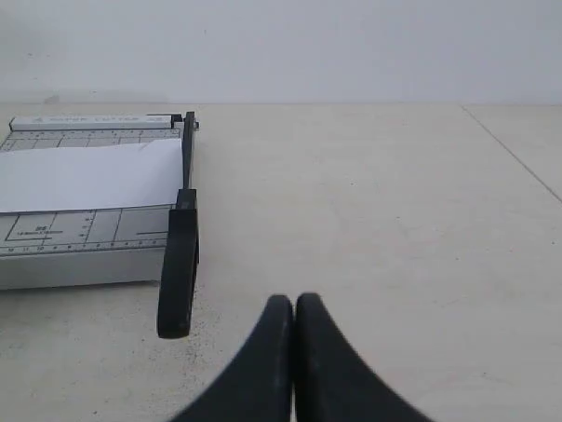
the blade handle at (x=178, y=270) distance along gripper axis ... 0.146 metres
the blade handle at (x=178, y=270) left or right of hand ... Left
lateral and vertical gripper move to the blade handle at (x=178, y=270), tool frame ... 0.070 metres left; 0.063 metres down
